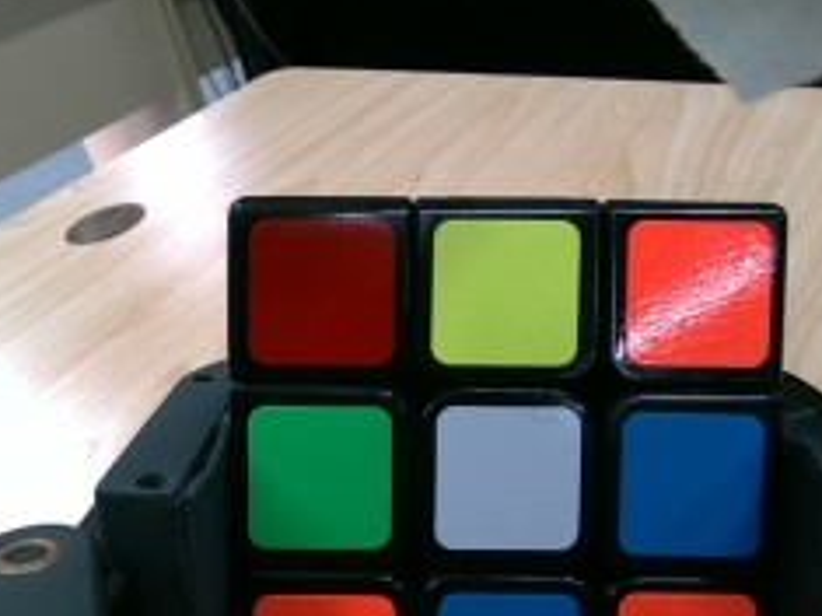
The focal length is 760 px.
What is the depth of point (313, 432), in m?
0.081
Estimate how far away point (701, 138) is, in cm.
39.4
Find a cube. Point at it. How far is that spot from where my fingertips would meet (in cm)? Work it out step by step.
Where the fingertips would meet: at (472, 412), depth: about 11.2 cm
Cube: at (505, 467), depth: about 8.0 cm
Ahead = object depth - fingertip depth = 8.0 - 11.2 = -3.2 cm
Right of the fingertips: about 0.1 cm
Down from the fingertips: about 0.5 cm
Total distance = sqrt(ahead^2 + right^2 + down^2) = sqrt((-3.2)^2 + 0.1^2 + 0.5^2) = 3.2 cm
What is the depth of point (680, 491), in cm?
8.0
